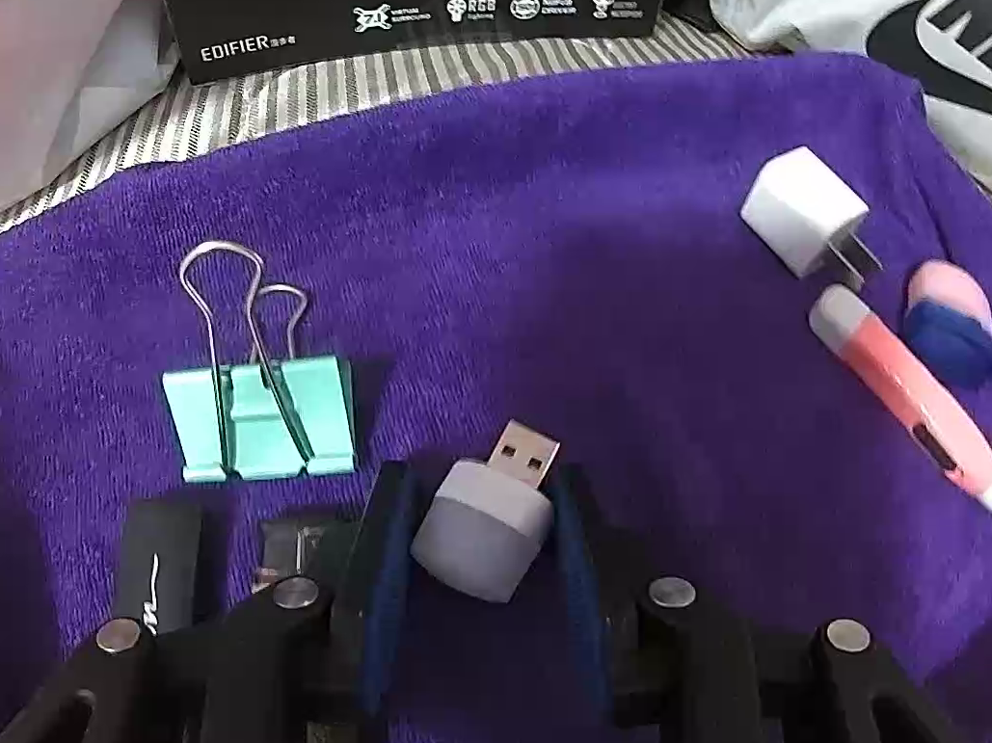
### Identify the one closer to the camera: the white charger or the small white USB light.
The small white USB light.

### Identify the one closer to the camera: the pink tube or the black stick.
The black stick.

### Identify the one closer to the camera: the teal binder clip or the purple towel.
The teal binder clip.

### Looking at the picture, what's the actual width of the small white USB light? Round it.
2 cm.

### How far would I have to move to get from the pink-and-blue case at x=950, y=318 to the purple towel at x=540, y=241 in a straight line? Round it.
13 cm.

### For this image, determine the depth of the pink-and-blue case. Round it.
13 cm.

